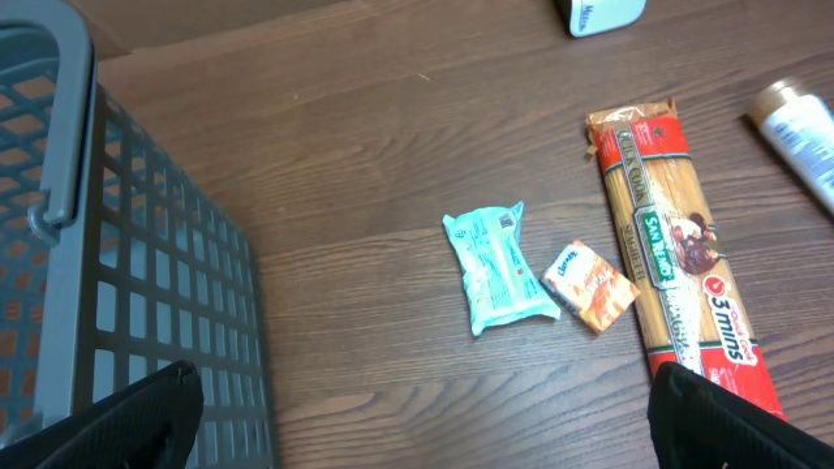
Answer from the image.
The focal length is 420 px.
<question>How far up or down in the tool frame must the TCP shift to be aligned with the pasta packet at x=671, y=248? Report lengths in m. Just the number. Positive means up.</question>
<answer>-0.105</answer>
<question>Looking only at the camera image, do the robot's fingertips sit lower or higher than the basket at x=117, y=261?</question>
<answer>lower</answer>
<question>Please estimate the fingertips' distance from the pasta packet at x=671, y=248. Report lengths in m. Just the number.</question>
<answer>0.364</answer>
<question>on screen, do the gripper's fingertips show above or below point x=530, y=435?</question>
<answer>above</answer>
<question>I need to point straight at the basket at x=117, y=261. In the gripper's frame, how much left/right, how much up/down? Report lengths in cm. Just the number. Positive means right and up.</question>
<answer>(-16.6, -4.3)</answer>
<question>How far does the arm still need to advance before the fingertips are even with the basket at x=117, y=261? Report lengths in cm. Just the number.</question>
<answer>13.0</answer>
